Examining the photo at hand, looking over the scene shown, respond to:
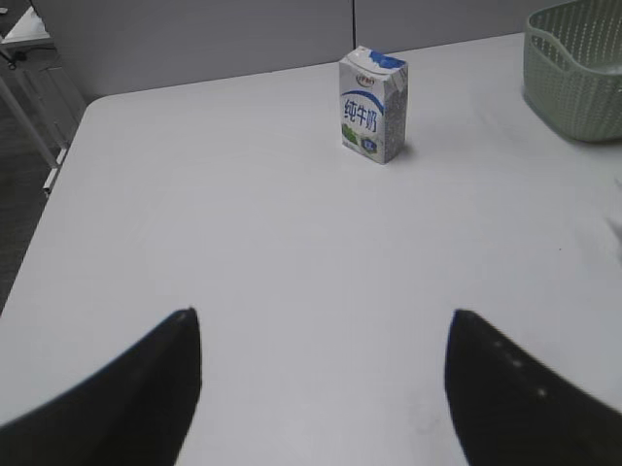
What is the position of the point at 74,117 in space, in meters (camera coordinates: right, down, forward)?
(-0.713, -0.299, 1.453)

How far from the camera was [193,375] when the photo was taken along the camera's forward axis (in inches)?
4.48

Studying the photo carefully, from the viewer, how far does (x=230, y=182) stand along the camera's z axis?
1.704 ft

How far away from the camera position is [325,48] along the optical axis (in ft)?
2.186

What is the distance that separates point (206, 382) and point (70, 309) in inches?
5.94

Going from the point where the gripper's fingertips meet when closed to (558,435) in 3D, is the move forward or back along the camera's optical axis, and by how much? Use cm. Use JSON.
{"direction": "back", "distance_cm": 5.2}

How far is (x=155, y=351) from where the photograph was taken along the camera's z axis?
0.094m

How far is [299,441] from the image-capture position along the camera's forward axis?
1.075ft

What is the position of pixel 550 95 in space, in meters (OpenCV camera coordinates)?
(0.251, -0.127, 0.505)

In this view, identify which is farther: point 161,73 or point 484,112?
point 161,73

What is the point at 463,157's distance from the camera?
1.675 ft

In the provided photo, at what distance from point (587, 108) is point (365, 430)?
1.219 ft

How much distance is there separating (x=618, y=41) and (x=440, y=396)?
50.3cm

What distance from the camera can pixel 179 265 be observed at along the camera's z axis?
1.459ft

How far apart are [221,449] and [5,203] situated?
1.548 m

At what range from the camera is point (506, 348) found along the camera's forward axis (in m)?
0.096

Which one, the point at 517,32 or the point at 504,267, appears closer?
the point at 504,267

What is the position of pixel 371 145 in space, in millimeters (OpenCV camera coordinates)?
(65, -77, 508)

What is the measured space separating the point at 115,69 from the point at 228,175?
255mm

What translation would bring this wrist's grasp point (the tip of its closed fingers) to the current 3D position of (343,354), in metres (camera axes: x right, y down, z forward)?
(0.023, 0.074, 0.247)

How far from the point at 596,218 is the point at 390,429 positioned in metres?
0.272

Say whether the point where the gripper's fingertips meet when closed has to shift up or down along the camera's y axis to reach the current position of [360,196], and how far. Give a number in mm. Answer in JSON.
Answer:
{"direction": "up", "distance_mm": 53}

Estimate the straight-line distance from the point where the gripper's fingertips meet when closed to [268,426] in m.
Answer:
0.247

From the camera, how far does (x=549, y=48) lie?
501 mm

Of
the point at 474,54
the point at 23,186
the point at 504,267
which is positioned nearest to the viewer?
the point at 504,267

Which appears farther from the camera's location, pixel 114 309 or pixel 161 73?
pixel 161 73

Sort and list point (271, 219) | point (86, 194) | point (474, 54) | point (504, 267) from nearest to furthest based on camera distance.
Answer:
1. point (504, 267)
2. point (271, 219)
3. point (86, 194)
4. point (474, 54)
